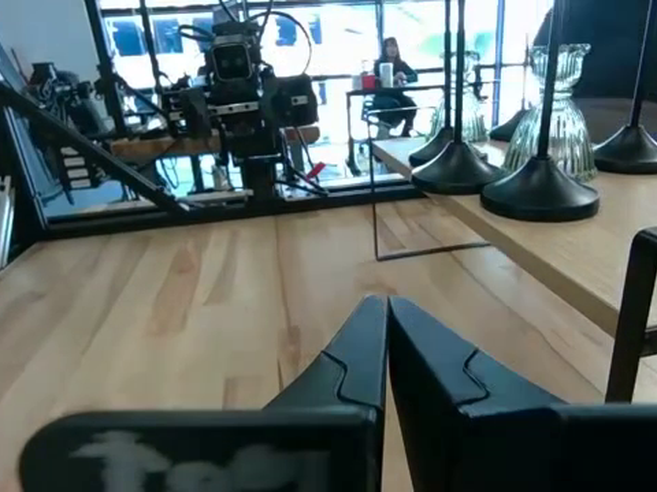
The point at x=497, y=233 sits 0.24 meters from the camera.
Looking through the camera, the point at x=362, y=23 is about 3.17 meters away.
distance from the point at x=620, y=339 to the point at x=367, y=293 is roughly 0.34 meters
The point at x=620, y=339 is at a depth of 0.15 meters.
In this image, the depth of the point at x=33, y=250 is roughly 0.69 meters.
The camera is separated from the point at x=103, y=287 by 0.55 meters.
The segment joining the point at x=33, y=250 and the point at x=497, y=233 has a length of 0.70 meters.
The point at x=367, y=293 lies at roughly 0.48 meters from the camera.
